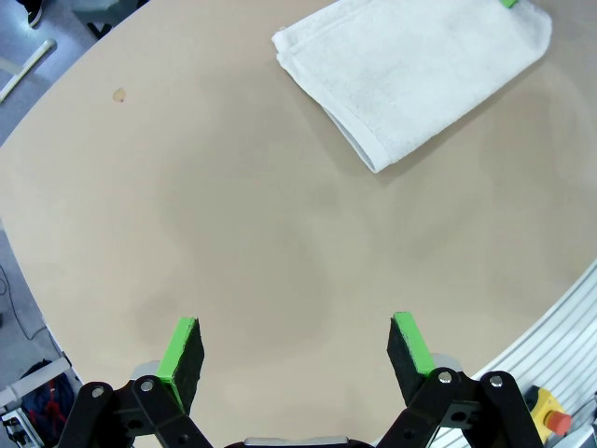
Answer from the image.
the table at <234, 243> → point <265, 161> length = 87 mm.
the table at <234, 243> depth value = 331 mm.
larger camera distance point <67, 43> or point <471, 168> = Point <67, 43>.
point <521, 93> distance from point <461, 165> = 132 mm.
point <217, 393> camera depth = 335 mm.
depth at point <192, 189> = 332 mm.
